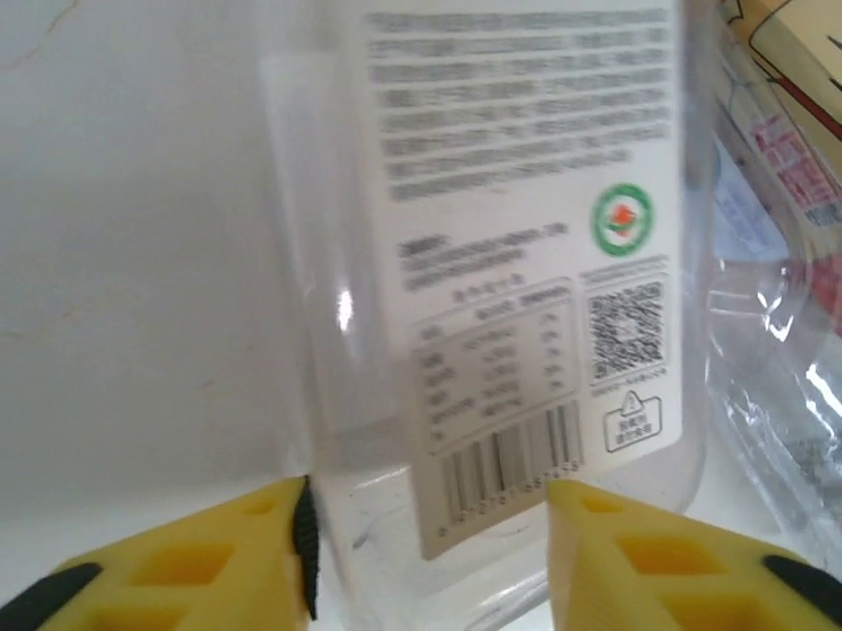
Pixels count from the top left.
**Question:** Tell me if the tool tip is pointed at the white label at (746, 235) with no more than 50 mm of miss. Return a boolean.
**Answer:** false

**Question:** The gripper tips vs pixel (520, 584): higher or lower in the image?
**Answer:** higher

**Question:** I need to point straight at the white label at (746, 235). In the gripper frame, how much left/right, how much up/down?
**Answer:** right 109 mm, up 20 mm

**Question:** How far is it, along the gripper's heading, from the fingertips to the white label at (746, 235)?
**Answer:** 102 mm

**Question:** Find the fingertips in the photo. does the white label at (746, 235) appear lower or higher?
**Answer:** higher

